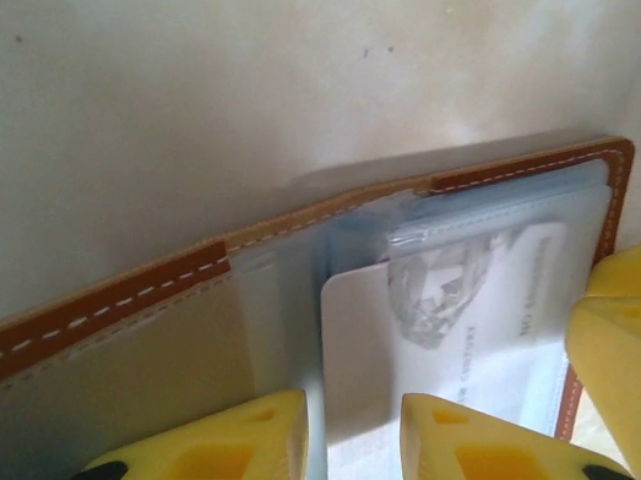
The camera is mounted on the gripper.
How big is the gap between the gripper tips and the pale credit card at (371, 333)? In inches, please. About 0.7 in from the pale credit card at (371, 333).
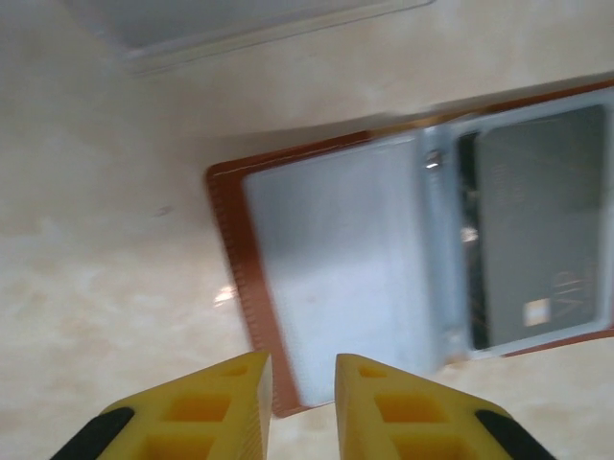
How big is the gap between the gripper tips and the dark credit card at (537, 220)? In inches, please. About 4.0 in from the dark credit card at (537, 220).
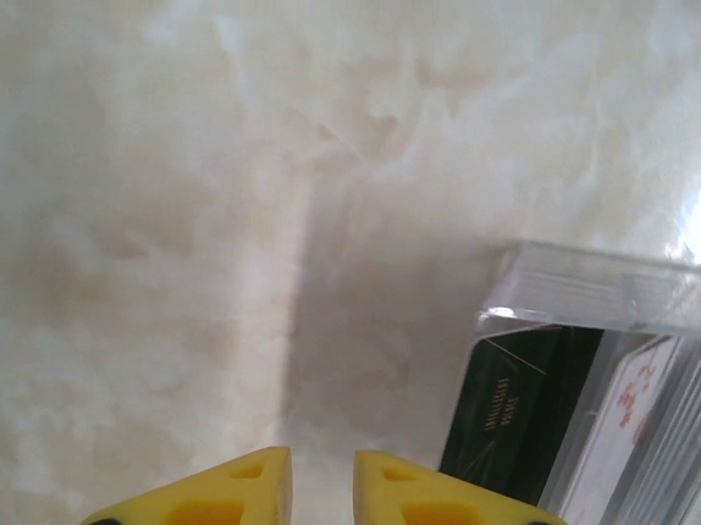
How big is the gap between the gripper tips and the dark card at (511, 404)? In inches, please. About 2.1 in from the dark card at (511, 404).
